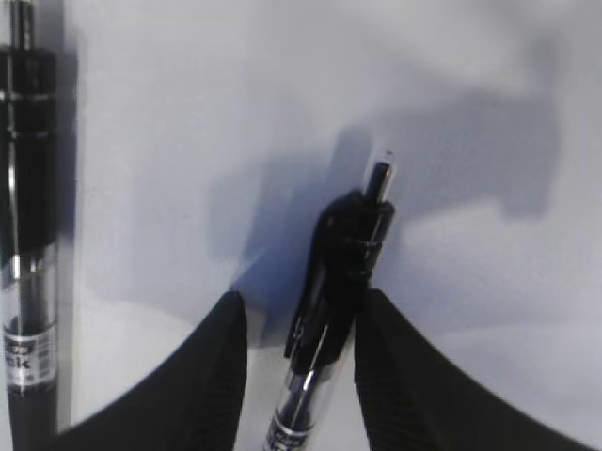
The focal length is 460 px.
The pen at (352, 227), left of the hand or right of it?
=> right
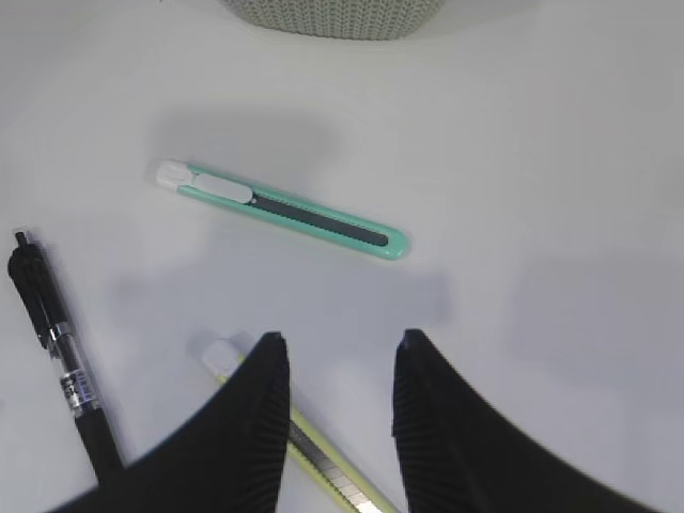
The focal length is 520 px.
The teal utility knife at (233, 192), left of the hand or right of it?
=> left
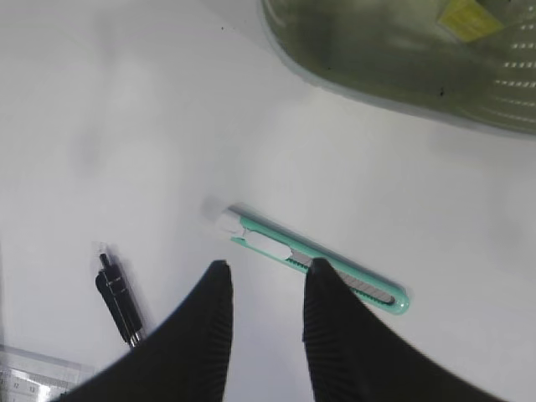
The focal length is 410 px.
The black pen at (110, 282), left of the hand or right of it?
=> left
